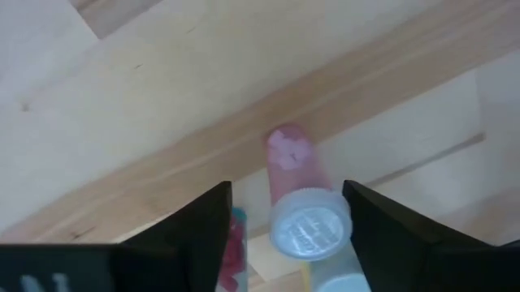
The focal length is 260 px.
how far to the pink medicine bottle at (302, 212) from the fingertips
(in centimetres) Tell me briefly.

Right now, the pink medicine bottle at (302, 212) is 3.4 cm from the gripper tips.

